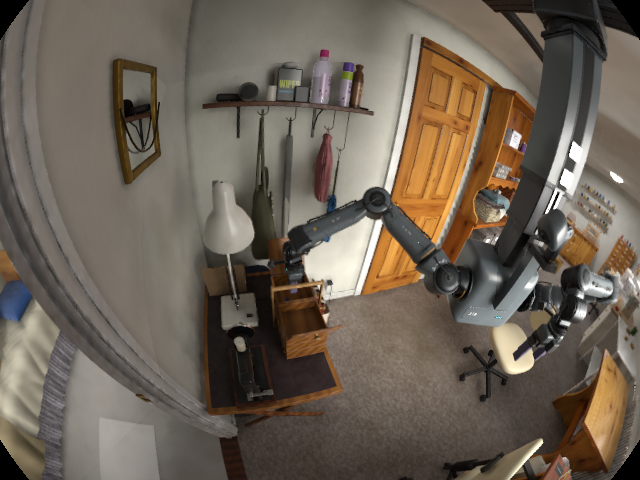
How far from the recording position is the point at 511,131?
1150 mm

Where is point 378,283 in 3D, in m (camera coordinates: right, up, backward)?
(0.535, -0.398, -2.007)

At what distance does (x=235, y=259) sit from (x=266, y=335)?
669 millimetres

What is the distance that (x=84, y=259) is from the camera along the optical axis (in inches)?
8.89

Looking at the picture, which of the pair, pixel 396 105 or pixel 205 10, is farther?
pixel 396 105

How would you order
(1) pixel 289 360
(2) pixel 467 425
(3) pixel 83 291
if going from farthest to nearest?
1. (2) pixel 467 425
2. (1) pixel 289 360
3. (3) pixel 83 291

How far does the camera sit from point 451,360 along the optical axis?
1488mm

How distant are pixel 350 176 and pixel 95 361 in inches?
55.70

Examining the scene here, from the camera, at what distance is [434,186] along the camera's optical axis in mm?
1534

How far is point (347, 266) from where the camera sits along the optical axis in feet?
5.919

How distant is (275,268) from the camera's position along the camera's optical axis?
0.989 meters

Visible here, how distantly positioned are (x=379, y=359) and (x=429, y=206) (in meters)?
1.244

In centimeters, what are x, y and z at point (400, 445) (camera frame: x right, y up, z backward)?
(51.0, -130.1, -95.6)

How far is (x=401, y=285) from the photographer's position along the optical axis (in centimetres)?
217.2

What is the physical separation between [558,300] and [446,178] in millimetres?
1267

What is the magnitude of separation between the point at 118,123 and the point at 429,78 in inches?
58.92

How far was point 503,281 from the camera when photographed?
566 millimetres

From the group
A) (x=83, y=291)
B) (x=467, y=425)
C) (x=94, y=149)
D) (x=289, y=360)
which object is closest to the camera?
(x=83, y=291)

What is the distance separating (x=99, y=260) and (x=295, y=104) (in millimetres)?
895

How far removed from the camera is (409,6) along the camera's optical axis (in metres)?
0.739

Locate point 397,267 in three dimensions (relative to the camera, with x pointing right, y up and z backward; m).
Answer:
(0.699, -0.248, -1.960)

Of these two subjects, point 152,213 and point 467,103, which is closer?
point 152,213

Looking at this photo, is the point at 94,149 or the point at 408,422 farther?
the point at 408,422
